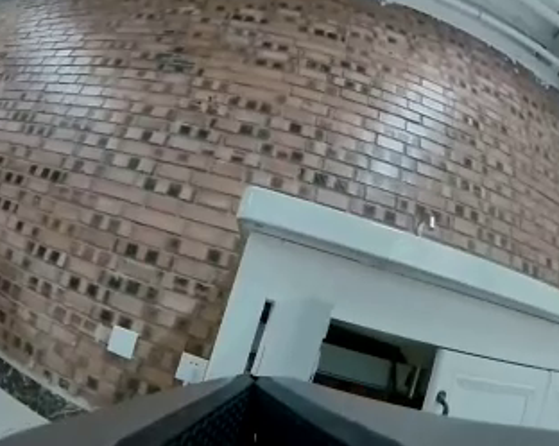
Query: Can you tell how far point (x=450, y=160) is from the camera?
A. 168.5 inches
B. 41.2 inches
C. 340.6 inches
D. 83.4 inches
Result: B
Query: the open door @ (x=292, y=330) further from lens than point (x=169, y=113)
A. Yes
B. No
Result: B
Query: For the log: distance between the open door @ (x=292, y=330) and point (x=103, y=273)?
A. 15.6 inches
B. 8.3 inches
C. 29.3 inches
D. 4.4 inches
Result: C
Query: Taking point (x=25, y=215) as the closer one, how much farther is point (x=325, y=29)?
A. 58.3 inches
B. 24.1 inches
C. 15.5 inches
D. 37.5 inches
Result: C
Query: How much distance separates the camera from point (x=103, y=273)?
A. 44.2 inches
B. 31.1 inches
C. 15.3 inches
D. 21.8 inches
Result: B
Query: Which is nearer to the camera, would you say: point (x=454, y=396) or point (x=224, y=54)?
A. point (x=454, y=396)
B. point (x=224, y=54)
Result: A
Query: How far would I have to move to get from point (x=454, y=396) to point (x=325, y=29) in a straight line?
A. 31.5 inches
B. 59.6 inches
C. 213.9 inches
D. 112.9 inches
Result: B
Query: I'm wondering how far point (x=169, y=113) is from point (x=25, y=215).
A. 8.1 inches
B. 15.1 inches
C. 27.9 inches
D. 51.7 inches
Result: C
